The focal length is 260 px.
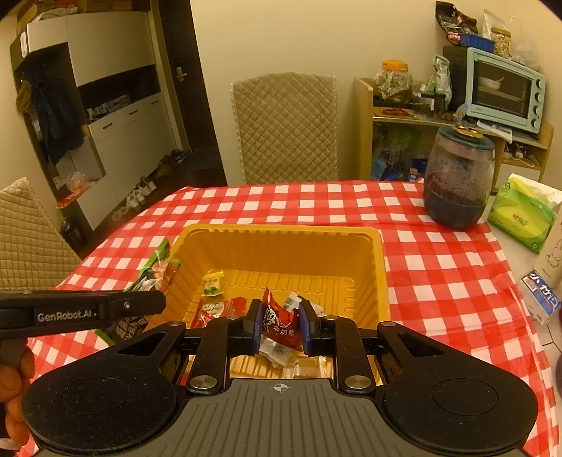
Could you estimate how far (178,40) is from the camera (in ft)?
7.134

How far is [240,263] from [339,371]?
32.3 cm

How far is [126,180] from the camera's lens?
2152 millimetres

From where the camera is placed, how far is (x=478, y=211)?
34.7cm

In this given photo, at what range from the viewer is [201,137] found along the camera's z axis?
2.986 m

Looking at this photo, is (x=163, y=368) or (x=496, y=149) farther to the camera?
(x=496, y=149)

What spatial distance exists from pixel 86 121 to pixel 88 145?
0.721ft

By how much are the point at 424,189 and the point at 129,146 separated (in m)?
2.549

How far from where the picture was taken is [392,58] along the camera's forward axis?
2.960 feet

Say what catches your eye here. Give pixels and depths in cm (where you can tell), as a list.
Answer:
- yellow-green candy (213, 283): 35.0 cm
- small red snack packet (281, 322): 12.9 cm
- red wrapper (214, 311)
- checked table (439, 281): 31.4 cm
- orange tray (379, 278): 25.8 cm

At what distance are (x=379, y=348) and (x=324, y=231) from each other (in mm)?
251

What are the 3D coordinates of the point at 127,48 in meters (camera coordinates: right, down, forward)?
(-1.534, -1.945, 1.745)

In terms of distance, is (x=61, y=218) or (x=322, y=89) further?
(x=61, y=218)

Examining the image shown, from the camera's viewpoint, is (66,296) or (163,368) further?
(66,296)

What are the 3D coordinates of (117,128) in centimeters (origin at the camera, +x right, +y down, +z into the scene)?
(-149.7, -105.4, 191.4)

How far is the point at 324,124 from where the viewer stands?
0.988 metres

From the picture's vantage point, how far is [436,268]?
332 millimetres

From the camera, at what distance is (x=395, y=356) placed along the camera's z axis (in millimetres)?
67
